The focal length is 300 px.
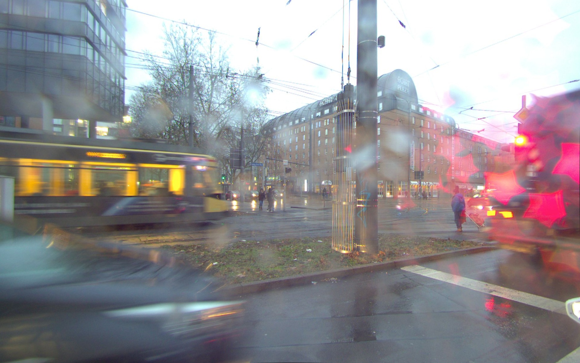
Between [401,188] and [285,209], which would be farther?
[401,188]

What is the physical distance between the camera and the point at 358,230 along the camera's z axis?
248 inches

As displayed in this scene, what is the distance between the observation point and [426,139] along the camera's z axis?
76622 mm

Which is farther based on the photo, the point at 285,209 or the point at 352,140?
the point at 285,209

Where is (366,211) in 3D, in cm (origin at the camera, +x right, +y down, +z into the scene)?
(156, 55, 621)

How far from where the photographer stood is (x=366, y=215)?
6.23 metres

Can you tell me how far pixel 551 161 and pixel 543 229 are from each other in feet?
5.22

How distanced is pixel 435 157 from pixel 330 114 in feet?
268

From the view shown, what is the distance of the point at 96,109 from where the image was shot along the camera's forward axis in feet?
114

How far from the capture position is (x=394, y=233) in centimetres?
995

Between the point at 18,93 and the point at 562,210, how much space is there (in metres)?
39.9

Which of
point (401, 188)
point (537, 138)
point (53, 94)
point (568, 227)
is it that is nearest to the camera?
point (568, 227)

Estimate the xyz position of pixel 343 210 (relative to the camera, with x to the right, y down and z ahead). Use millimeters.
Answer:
(1087, 553, 6267)

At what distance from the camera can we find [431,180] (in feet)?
255

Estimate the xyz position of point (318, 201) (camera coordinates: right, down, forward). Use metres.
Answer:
(0.57, 0.37, 6.36)

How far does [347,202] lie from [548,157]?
420 cm

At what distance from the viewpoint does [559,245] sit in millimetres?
5061

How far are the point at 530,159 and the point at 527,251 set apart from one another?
1.96m

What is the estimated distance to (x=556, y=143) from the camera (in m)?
5.77

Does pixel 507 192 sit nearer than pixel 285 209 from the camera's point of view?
Yes

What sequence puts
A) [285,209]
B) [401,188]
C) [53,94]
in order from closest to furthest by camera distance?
1. [285,209]
2. [53,94]
3. [401,188]

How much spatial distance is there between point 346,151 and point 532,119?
12.6ft

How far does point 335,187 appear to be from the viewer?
6350 mm
